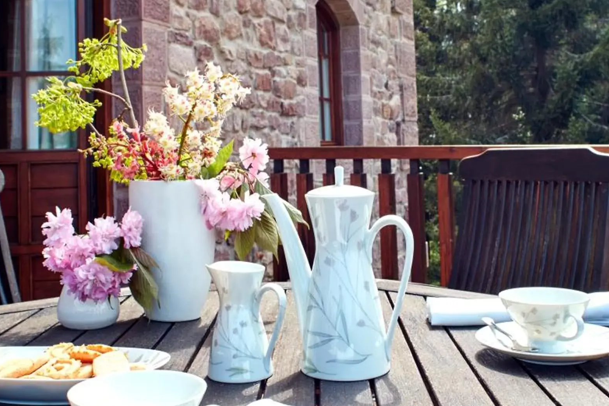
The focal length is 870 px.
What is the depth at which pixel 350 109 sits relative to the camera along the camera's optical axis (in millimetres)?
6528

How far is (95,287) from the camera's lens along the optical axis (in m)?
1.40

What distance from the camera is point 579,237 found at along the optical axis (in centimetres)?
193

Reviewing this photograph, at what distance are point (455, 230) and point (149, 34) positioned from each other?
14.1 feet

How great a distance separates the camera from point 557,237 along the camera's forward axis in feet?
6.46

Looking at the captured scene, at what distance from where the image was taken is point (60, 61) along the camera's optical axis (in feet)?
13.4

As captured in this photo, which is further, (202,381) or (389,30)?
(389,30)

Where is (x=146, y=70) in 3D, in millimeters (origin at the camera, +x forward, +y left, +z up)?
(4009, 704, 589)

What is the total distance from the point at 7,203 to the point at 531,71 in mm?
13860

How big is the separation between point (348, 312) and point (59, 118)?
0.66 metres

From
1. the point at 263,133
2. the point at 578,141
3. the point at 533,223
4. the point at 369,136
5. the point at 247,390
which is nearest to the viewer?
the point at 247,390

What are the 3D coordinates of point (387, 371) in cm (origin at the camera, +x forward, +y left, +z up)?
(110, -11, -22)

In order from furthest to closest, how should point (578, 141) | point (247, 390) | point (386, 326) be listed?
1. point (578, 141)
2. point (386, 326)
3. point (247, 390)

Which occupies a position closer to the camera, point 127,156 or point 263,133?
point 127,156

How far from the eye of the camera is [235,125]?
482cm

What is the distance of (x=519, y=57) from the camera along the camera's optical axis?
53.9 feet

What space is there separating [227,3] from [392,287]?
11.0 feet

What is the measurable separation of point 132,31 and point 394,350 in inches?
121

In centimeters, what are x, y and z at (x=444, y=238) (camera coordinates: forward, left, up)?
(410, -67, -17)

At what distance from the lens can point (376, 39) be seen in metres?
6.86

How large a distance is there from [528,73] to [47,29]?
13.6 meters

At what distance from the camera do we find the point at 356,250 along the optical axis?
1068mm
